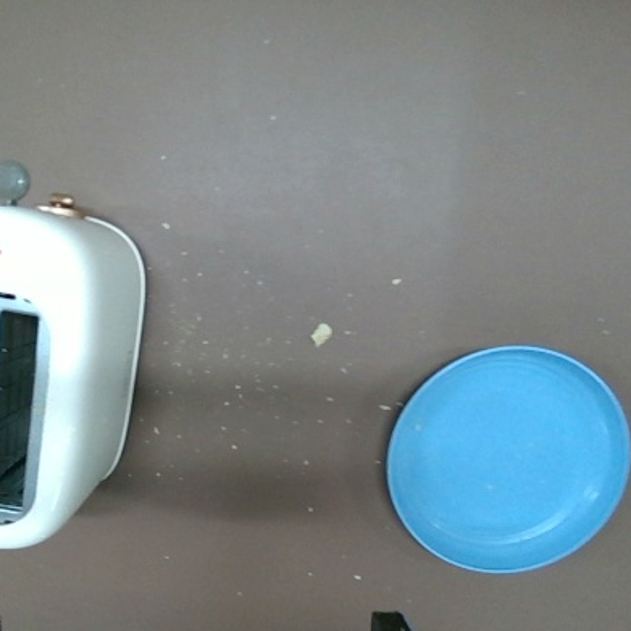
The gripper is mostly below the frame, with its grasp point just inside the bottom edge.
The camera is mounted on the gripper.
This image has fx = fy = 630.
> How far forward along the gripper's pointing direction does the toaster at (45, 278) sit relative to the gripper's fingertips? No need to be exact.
0.22 meters
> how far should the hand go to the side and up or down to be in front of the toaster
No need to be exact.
Left by 0.10 meters, up by 0.11 meters
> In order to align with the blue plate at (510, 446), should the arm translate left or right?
Right
